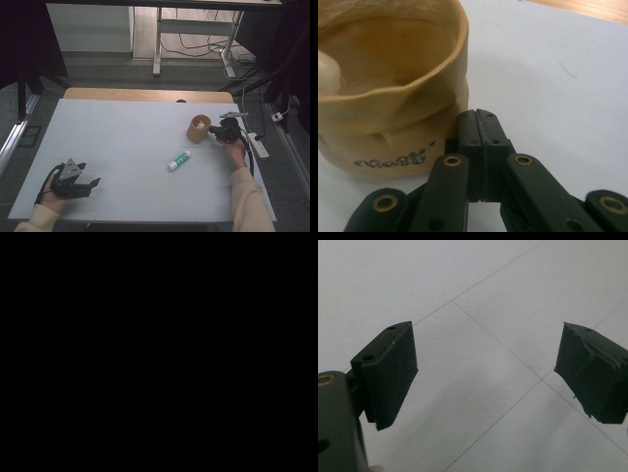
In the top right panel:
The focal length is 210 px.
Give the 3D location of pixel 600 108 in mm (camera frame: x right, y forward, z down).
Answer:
(85, 148, -5)

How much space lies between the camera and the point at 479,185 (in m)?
0.077

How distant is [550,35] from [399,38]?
0.132 m

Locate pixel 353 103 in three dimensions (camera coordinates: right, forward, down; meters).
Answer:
(-0.031, 0.052, -0.003)

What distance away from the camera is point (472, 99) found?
15.1 cm

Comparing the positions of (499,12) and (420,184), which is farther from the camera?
(499,12)

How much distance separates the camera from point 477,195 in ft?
0.253

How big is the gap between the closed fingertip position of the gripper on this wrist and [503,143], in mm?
35

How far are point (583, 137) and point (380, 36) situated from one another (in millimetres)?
134

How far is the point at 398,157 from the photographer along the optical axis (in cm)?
9.2

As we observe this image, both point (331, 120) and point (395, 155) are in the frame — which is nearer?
point (331, 120)

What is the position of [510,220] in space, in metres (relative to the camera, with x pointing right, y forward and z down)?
(0.012, 0.070, 0.035)

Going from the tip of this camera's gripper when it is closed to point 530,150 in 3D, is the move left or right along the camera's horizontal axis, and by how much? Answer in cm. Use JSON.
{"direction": "right", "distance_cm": 3.5}

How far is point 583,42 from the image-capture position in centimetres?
18.1

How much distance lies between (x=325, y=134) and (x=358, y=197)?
62mm

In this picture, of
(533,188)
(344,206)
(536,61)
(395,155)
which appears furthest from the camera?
(536,61)

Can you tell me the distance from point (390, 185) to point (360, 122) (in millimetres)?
66

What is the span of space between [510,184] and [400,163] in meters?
0.055

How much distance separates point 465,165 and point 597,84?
0.442ft

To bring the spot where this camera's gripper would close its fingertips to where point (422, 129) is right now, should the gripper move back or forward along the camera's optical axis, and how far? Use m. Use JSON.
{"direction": "back", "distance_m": 0.027}

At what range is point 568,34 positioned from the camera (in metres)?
0.186

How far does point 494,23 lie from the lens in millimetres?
194

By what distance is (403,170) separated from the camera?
3.44 inches

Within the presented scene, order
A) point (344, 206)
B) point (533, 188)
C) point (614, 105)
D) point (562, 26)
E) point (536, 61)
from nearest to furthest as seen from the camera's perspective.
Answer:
point (533, 188)
point (344, 206)
point (614, 105)
point (536, 61)
point (562, 26)

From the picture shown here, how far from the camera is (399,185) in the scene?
0.346 ft

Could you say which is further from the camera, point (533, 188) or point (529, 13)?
point (529, 13)

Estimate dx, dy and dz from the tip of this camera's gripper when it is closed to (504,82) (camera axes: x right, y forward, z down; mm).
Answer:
(23, 46, -31)
